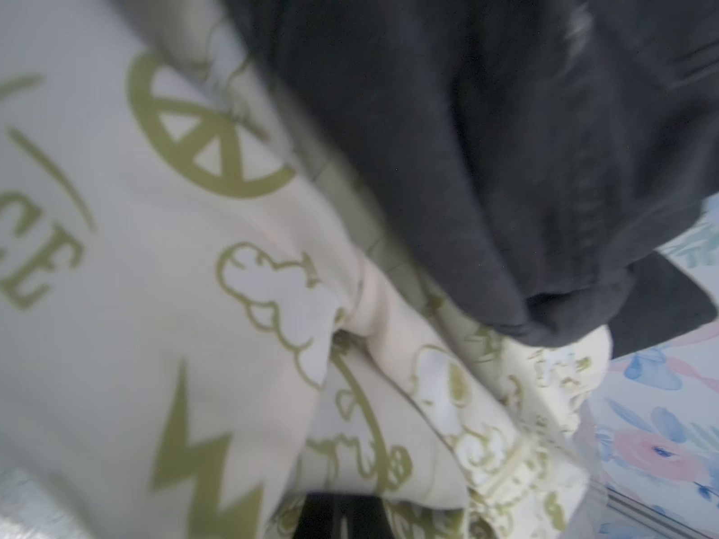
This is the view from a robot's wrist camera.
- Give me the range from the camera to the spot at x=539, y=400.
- It's 192 mm away.
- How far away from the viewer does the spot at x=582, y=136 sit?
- Somewhere near 100 mm.
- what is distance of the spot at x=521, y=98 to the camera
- 92 mm, roughly.
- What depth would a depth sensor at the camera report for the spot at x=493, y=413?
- The camera is 123 mm from the spot at x=493, y=413.
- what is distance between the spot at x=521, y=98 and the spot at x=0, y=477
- Best guess: 207 mm.
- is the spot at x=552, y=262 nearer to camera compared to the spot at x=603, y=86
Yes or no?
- No
